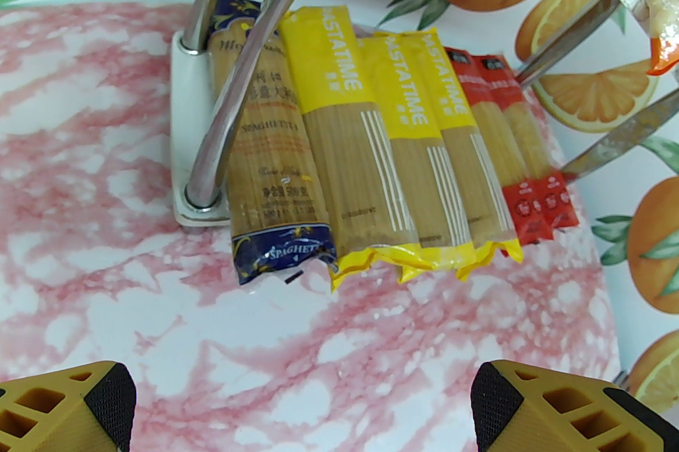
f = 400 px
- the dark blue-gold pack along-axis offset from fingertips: 18 centimeters
